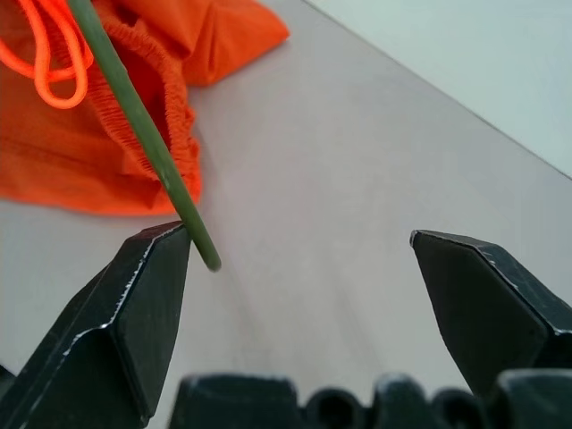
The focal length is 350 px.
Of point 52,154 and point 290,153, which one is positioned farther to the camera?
point 290,153

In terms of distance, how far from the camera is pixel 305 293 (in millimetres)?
247

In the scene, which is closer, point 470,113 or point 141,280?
point 141,280

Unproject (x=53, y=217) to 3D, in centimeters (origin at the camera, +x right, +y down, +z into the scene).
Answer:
(-14.6, 0.2, 22.2)

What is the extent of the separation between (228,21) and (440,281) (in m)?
0.237

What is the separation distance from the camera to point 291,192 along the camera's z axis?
26.8 cm

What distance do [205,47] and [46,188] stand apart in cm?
13.6

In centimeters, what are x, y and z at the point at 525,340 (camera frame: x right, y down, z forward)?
(4.3, 2.2, 6.0)

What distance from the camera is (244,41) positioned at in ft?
0.868

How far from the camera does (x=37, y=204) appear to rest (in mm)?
219

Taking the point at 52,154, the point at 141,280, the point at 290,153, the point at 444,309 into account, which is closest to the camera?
the point at 141,280

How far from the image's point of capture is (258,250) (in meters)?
0.250

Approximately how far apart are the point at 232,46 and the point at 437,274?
23.4cm

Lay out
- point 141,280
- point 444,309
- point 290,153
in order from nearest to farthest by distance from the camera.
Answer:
point 141,280, point 444,309, point 290,153

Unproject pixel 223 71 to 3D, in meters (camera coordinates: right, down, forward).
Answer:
(-0.044, -0.109, 0.266)

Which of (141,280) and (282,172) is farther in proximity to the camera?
(282,172)

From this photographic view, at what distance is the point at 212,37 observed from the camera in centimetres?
24.3

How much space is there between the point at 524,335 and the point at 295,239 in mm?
201

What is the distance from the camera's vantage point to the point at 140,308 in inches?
2.50

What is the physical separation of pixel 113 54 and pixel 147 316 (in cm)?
5.7

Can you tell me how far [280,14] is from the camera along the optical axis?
0.297 meters

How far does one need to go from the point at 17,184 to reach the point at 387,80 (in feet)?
0.967

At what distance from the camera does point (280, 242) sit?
0.256 m
